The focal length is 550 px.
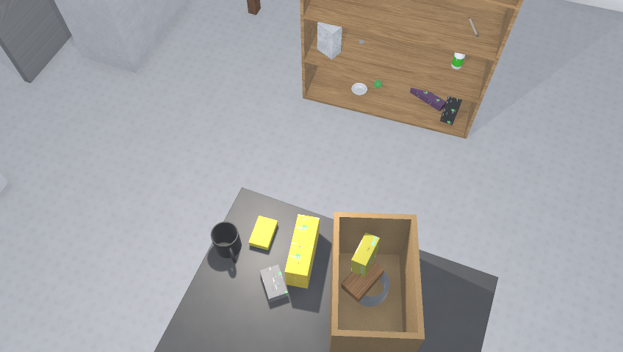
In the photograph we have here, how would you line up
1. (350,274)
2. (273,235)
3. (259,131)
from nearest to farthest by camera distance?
(350,274), (273,235), (259,131)

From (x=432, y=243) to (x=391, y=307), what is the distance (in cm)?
104.3

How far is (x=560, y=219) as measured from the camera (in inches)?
97.79

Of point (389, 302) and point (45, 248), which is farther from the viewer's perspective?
point (45, 248)

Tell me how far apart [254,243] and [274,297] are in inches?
6.40

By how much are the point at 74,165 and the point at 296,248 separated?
5.446 ft

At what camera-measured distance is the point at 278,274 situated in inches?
57.37

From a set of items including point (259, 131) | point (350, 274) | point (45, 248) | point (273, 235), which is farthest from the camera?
point (259, 131)

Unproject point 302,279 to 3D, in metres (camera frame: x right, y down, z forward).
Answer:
(-0.024, 0.267, 1.415)

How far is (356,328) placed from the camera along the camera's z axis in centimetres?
140.7

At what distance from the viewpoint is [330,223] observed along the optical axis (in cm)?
156.6

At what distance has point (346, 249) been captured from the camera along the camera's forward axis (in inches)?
58.93

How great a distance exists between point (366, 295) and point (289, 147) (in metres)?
1.345

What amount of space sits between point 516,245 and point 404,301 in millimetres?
1221

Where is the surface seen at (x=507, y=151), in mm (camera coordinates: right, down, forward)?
(953, -120, 2677)

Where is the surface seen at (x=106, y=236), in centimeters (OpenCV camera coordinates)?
(-91.1, 27.0, 244.8)

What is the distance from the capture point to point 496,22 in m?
2.346

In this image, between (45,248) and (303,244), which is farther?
(45,248)

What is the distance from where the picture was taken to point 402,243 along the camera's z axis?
144.6 centimetres

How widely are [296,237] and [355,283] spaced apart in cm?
19.9

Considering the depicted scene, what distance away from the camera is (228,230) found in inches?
60.03

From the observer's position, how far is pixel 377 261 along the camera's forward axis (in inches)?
59.15

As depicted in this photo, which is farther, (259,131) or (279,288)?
(259,131)
